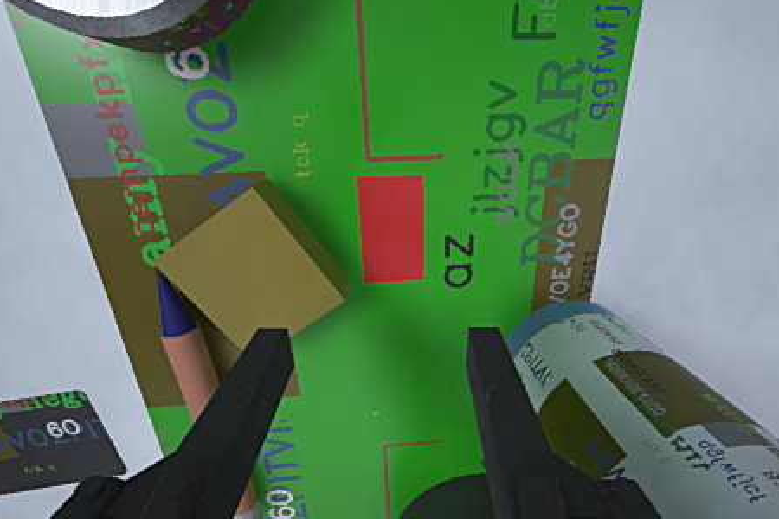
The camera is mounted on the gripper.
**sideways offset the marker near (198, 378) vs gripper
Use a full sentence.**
The arm's lateral step to align the jaws with the marker near (198, 378) is 8.1 cm to the left.

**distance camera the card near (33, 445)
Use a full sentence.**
Looking through the camera, the card near (33, 445) is about 19.7 cm away.

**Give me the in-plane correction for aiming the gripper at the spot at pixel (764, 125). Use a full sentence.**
Pointing the fingers straight at the spot at pixel (764, 125) calls for a shift of 15.8 cm to the right and 5.7 cm up.

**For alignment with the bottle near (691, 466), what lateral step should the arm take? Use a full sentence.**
The horizontal offset in the image from the tool tip to the bottle near (691, 466) is 8.3 cm to the right.

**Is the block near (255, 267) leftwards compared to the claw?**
yes

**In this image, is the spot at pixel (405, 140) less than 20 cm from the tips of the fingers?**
yes

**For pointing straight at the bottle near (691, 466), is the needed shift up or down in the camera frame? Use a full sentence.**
In the camera picture, the jaws need to travel toward the bottle near (691, 466) by going down.

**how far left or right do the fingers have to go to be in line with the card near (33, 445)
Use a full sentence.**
For the fingers to line up with the card near (33, 445), the hand should shift 17.3 cm to the left.

